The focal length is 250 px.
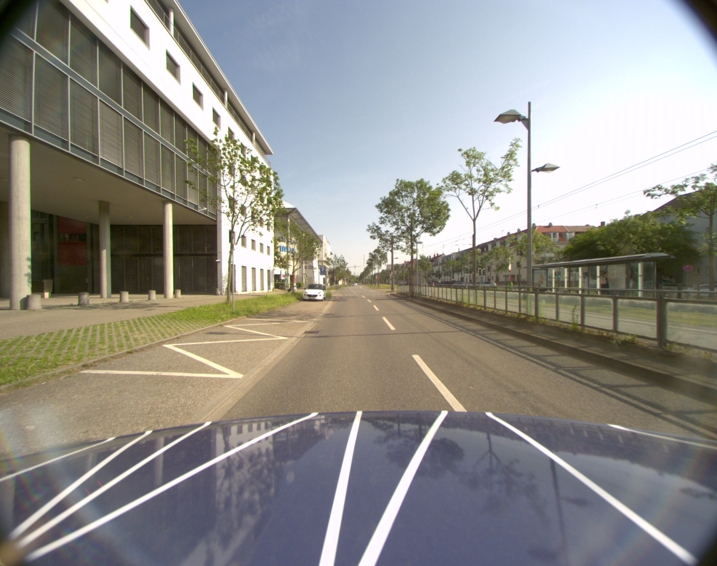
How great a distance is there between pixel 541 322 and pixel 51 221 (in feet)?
134

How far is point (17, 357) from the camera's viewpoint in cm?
484

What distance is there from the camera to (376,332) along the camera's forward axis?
8.53 metres

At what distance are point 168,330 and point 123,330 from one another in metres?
1.13

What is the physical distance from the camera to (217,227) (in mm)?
23645

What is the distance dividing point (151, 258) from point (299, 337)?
25732 mm

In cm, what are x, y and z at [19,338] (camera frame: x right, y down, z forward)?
(-827, 129, 611)

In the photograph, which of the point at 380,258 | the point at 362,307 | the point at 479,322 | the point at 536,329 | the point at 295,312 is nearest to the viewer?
the point at 536,329

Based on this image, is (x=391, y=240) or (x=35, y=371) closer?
(x=35, y=371)

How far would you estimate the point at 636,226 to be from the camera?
977 inches

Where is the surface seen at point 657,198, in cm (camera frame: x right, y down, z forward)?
(1535, -453, 1299)

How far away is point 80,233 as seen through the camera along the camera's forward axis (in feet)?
82.8

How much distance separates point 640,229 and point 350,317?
104 ft

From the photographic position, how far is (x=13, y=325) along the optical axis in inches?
304

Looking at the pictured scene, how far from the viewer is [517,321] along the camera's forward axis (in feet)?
25.3

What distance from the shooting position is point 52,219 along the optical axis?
25201 millimetres

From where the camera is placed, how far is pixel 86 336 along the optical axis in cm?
666

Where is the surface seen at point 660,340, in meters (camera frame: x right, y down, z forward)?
(4.91, 0.89, 4.11)

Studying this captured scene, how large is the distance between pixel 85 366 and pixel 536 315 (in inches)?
404

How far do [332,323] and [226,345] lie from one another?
465cm

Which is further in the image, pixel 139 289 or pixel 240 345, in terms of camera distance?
pixel 139 289

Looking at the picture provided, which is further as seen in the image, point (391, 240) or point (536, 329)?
point (391, 240)

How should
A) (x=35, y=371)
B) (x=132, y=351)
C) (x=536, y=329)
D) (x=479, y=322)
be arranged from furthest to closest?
1. (x=479, y=322)
2. (x=536, y=329)
3. (x=132, y=351)
4. (x=35, y=371)
